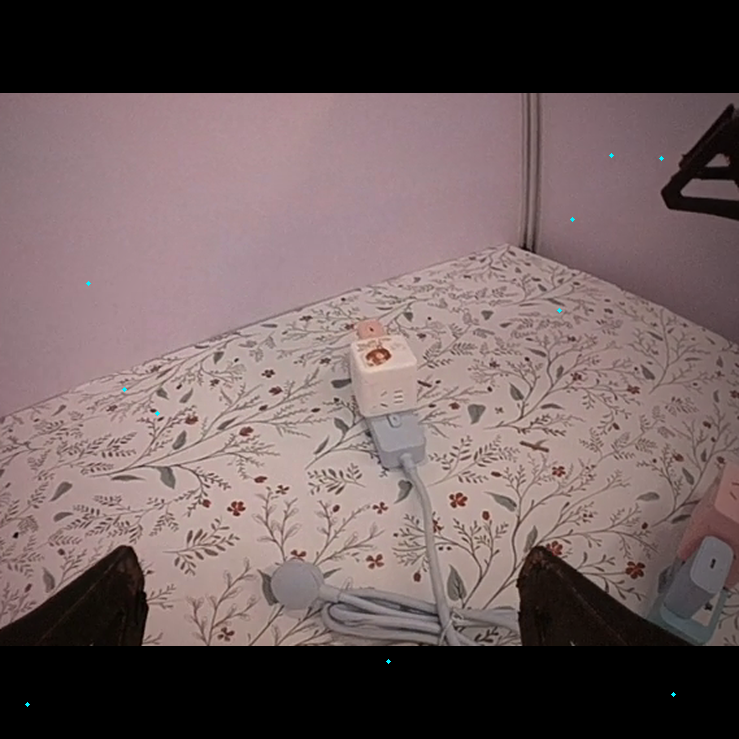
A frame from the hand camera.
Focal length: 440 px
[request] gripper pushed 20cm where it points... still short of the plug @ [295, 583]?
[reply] nope
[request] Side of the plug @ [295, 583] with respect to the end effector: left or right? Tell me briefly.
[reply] Easy: left.
